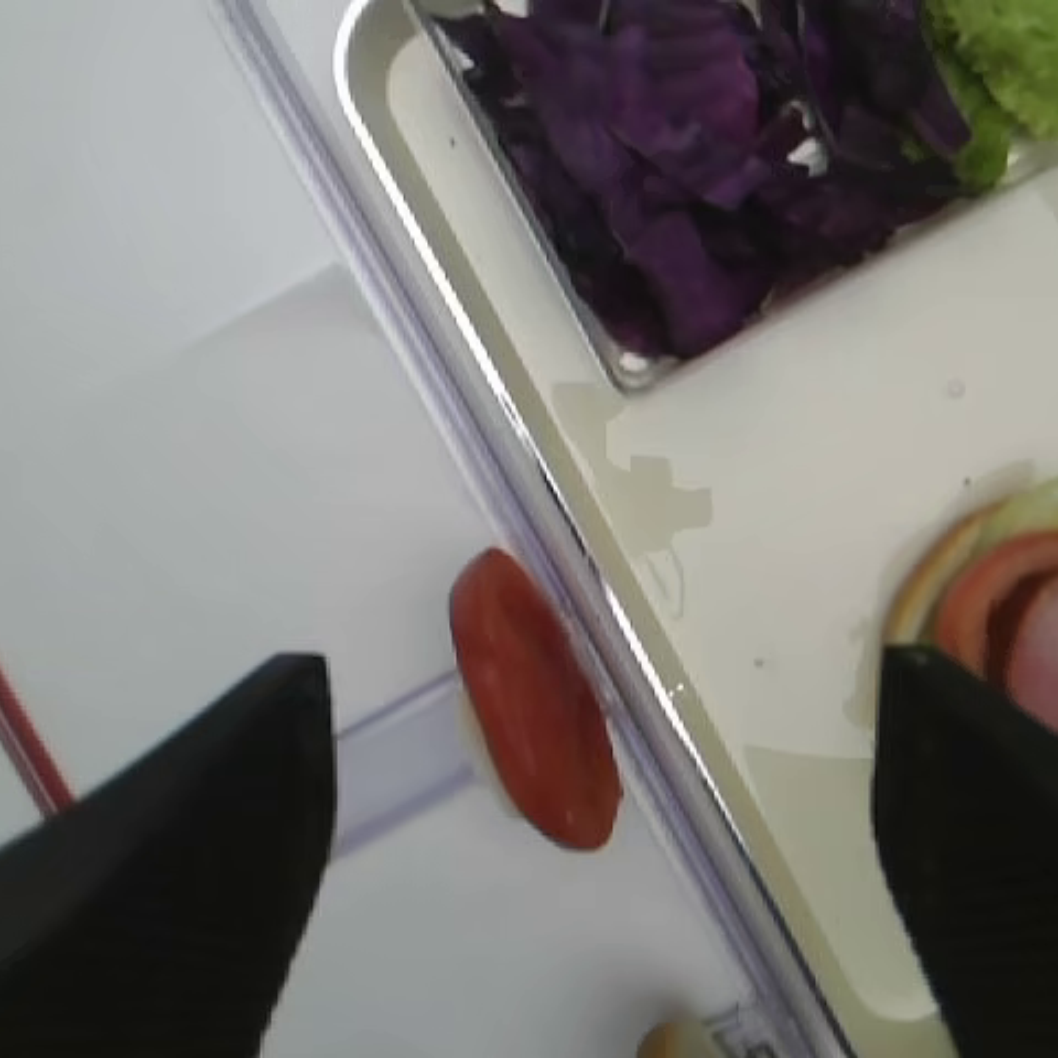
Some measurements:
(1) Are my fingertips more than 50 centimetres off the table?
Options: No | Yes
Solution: No
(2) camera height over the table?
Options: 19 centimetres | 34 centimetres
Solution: 34 centimetres
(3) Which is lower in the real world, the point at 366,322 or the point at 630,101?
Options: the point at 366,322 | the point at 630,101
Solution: the point at 366,322
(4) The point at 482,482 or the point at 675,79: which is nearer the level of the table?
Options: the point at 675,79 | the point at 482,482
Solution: the point at 482,482
